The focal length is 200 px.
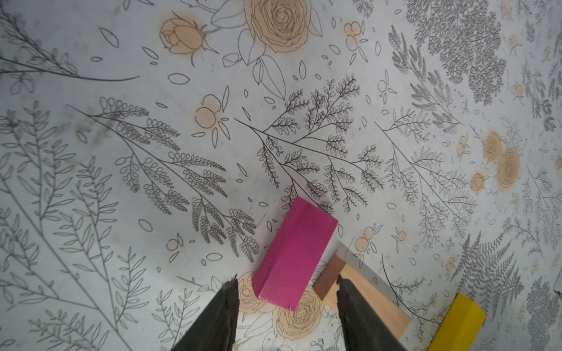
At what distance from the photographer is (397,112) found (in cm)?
15.3

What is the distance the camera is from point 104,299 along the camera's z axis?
0.10m

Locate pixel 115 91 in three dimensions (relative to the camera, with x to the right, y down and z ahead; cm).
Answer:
(-7.9, -3.7, 9.3)

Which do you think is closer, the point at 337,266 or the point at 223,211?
the point at 223,211

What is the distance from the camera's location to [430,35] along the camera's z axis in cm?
15.7

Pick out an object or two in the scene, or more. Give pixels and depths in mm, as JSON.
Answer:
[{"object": "pink block", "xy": [296, 252], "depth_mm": 119}]

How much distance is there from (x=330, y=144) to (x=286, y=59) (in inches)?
2.26

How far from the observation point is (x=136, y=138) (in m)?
0.10

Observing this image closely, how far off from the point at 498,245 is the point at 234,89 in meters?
0.32

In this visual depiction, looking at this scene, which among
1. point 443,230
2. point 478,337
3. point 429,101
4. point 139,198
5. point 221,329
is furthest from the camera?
point 478,337

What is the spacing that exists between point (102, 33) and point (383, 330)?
0.515 ft

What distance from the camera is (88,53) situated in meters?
0.09

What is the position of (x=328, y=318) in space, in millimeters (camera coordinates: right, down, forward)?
(35, 102, 150)

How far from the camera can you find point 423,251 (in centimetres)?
18.1

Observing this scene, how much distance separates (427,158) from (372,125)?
0.07 meters

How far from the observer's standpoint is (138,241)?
0.10m

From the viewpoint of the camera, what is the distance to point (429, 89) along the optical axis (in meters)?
0.16
